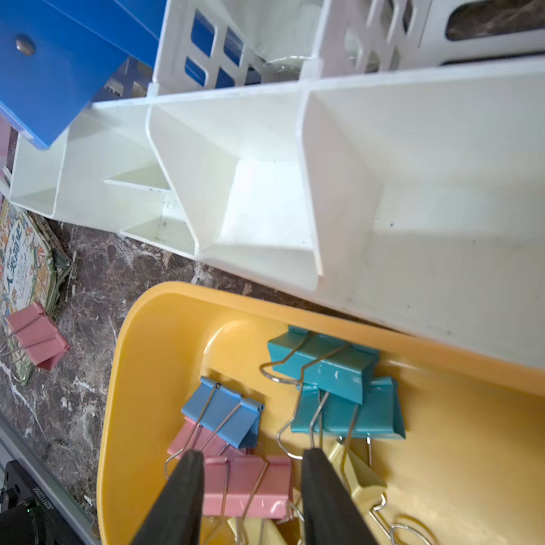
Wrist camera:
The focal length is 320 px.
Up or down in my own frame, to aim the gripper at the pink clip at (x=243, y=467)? Down
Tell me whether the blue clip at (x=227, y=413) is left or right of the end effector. Left
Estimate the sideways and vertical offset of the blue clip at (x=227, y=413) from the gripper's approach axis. 0.014 meters left, then 0.067 meters down
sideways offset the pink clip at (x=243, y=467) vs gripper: 0.004 meters left
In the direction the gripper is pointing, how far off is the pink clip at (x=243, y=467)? 0.058 meters
